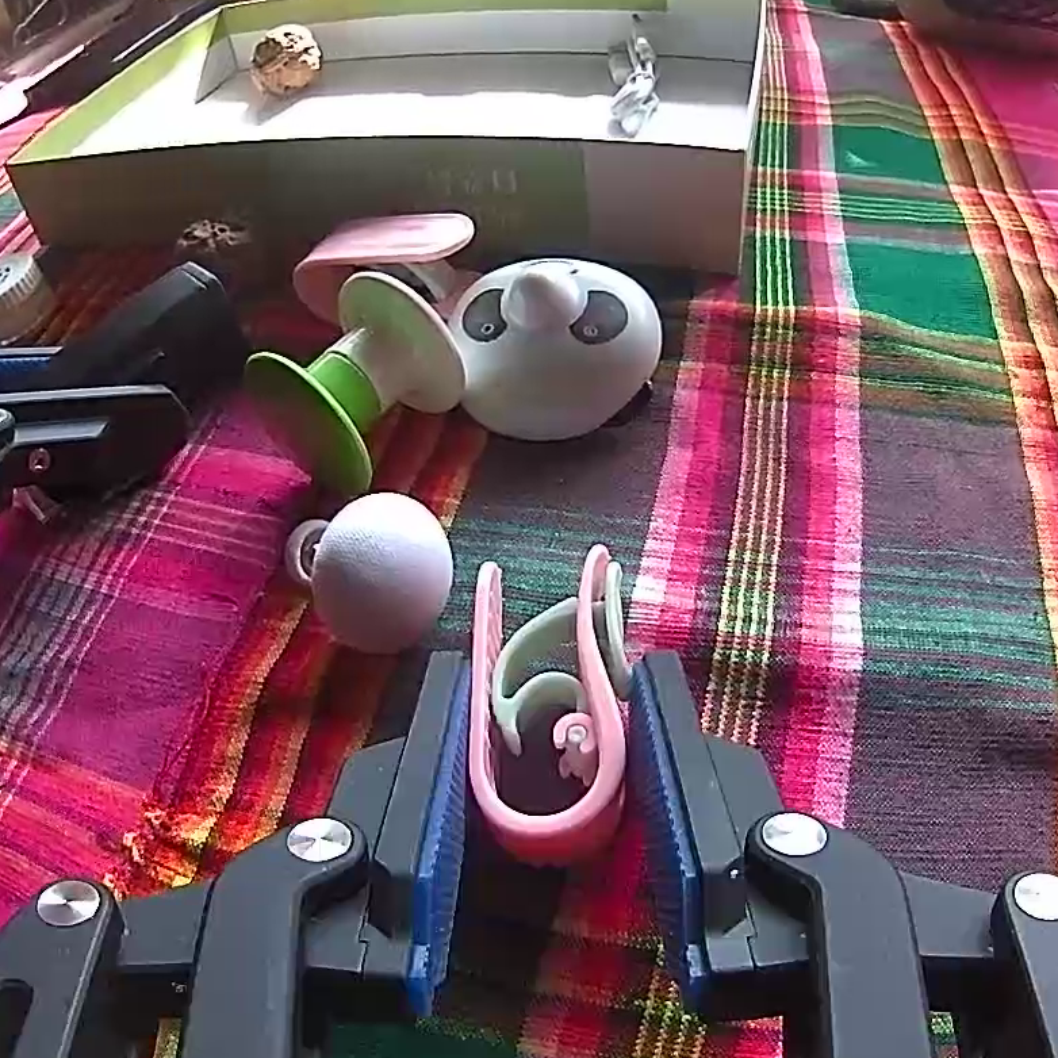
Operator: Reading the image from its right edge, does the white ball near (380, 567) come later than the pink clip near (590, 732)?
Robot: yes
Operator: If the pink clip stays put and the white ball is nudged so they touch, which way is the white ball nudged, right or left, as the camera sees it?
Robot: right
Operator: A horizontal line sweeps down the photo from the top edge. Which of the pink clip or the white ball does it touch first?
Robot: the white ball
